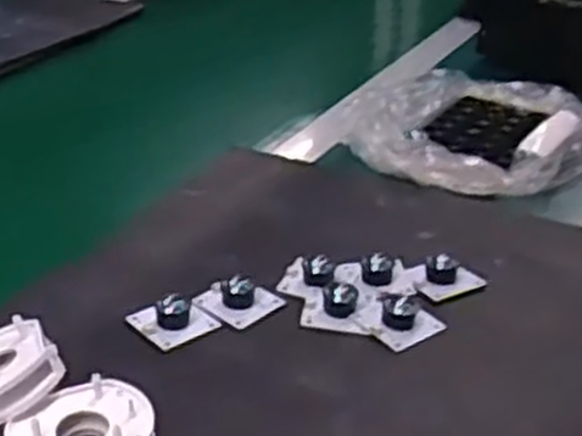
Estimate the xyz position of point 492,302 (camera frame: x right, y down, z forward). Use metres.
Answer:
(0.129, 0.055, 0.634)

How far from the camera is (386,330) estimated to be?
23.38 inches

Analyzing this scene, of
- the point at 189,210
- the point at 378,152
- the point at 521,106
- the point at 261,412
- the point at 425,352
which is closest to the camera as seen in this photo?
the point at 261,412

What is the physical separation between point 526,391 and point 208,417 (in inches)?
7.16

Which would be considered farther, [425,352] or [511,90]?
[511,90]

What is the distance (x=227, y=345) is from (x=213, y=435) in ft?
0.28

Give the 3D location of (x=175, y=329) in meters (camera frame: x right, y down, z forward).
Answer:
(-0.070, 0.068, 0.584)

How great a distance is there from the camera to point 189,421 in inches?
19.89

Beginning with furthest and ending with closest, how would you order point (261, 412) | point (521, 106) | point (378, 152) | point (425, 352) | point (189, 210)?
point (521, 106)
point (378, 152)
point (189, 210)
point (425, 352)
point (261, 412)

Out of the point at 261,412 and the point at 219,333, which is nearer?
the point at 261,412

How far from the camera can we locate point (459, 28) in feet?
3.90

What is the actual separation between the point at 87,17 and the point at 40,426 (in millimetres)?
830

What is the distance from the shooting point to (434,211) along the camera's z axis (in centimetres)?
76.1

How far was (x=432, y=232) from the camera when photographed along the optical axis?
0.72 metres

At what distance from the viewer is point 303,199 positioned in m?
0.75

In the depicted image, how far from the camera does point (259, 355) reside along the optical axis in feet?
1.87

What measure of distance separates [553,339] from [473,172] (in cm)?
21.6

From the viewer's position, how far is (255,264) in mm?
648

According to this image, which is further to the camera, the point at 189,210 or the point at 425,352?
the point at 189,210

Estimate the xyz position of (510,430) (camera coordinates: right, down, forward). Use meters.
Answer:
(0.116, 0.112, 0.521)

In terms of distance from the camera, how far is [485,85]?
3.197ft

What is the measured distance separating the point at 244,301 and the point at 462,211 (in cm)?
23.2

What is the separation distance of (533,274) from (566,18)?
45.0 centimetres
